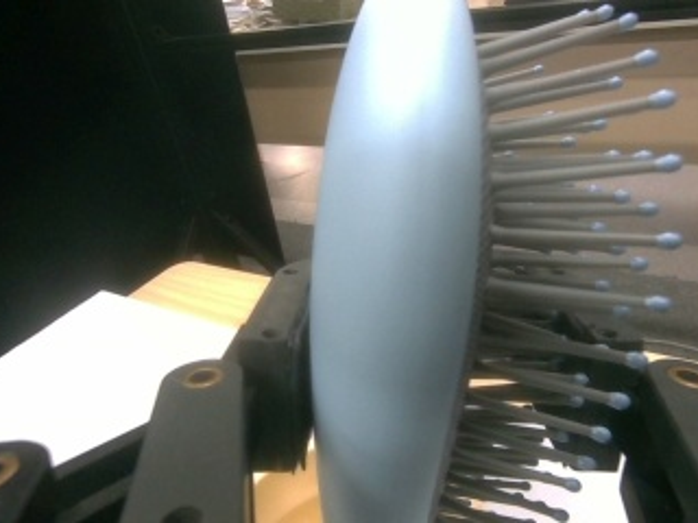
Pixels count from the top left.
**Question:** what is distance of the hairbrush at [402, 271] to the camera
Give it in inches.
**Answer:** around 2 in

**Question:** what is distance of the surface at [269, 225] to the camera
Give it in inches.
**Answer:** around 58 in

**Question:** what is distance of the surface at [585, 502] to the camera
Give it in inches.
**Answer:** around 9 in

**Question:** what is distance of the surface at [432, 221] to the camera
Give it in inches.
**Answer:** around 2 in

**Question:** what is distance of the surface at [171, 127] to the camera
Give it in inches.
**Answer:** around 53 in

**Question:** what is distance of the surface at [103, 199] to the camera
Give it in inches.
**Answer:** around 51 in

